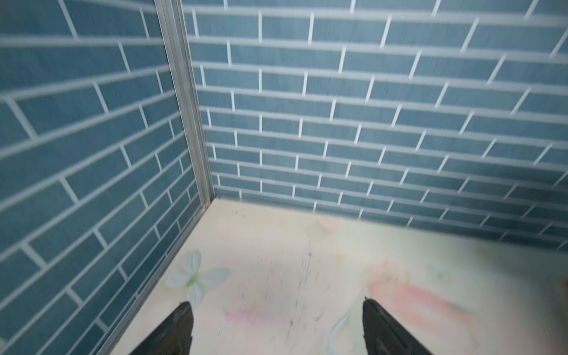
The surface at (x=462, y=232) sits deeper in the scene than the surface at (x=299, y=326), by 19.7 cm.
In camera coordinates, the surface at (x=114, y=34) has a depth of 28.4 cm.
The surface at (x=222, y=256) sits 40.6 cm from the camera.
